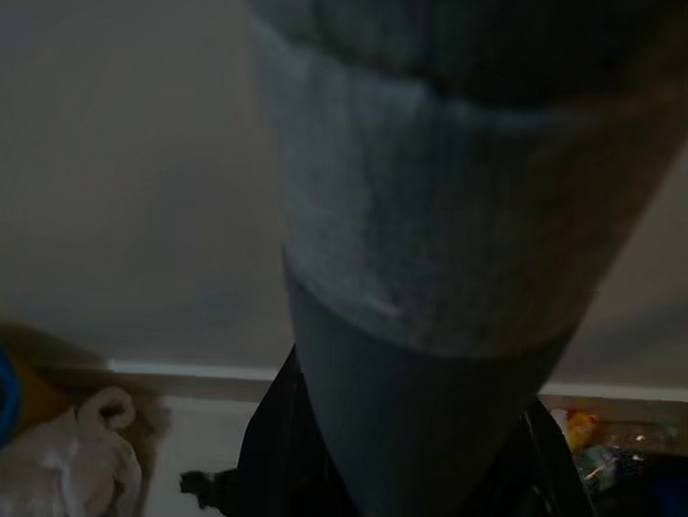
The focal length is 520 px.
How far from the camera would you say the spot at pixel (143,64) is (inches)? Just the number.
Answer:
13.7
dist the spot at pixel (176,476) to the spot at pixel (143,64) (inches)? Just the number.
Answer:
21.2
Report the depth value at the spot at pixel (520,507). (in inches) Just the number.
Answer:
2.6
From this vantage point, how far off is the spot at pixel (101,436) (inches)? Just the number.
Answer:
26.4
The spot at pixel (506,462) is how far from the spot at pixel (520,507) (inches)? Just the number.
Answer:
0.2
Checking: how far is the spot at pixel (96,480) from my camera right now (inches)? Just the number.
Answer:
24.9
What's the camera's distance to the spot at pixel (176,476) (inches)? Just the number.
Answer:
26.8
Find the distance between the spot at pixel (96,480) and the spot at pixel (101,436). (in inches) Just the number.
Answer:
2.3
